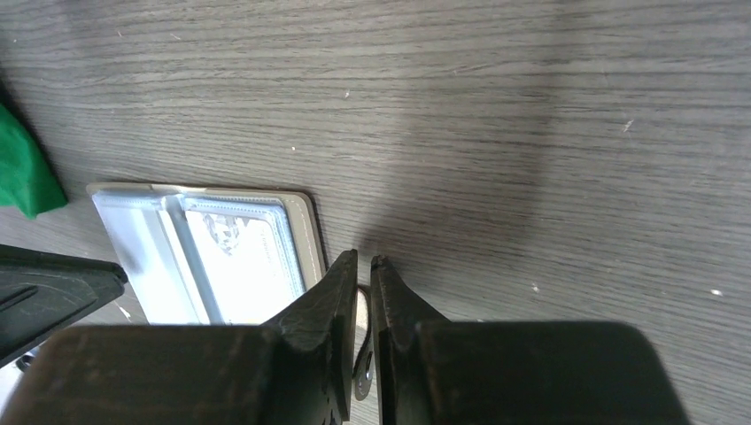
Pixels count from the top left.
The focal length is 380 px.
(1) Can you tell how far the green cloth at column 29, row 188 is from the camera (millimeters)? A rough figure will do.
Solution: Around 241 mm.
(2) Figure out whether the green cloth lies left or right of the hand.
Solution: The green cloth? left.
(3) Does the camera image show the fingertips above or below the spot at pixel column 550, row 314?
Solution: In the camera image, the fingertips are above the spot at pixel column 550, row 314.
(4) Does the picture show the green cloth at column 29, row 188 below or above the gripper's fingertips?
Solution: The green cloth at column 29, row 188 appears above the gripper's fingertips in the picture.
